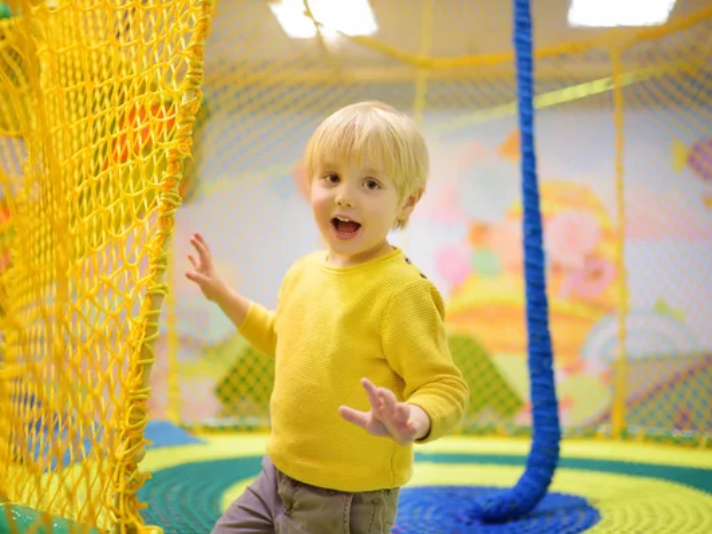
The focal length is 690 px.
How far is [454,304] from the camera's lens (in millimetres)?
3000

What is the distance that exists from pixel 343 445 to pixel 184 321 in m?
2.43

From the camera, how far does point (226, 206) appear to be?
2.91 metres

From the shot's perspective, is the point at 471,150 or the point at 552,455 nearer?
the point at 552,455

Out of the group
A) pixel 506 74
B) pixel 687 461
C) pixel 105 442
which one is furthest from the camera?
pixel 506 74

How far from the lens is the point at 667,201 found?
9.55 ft

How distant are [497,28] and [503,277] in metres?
1.02

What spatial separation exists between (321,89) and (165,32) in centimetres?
177

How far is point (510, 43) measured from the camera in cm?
268

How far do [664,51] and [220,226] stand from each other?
6.30 feet

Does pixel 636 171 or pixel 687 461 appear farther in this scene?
pixel 636 171

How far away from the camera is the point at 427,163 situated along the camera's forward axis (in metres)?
0.82

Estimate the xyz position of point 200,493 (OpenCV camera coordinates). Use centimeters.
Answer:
(-29, 42, 127)

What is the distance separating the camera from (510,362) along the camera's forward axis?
2.91m

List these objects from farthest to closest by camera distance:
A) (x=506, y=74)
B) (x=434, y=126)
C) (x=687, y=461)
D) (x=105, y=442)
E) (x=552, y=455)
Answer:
(x=434, y=126) → (x=506, y=74) → (x=687, y=461) → (x=552, y=455) → (x=105, y=442)

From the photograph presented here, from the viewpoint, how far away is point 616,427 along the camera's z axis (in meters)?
2.13

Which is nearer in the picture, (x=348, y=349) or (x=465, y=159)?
(x=348, y=349)

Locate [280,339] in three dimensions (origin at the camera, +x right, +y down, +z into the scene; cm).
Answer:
(-9, 9, 82)

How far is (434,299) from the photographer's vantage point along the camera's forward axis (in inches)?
30.3

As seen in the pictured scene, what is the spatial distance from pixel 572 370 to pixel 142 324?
2.50 meters

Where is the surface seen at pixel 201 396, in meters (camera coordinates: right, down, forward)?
(-0.67, 0.56, 2.98)

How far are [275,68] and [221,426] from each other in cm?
127

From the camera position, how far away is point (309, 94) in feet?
8.38
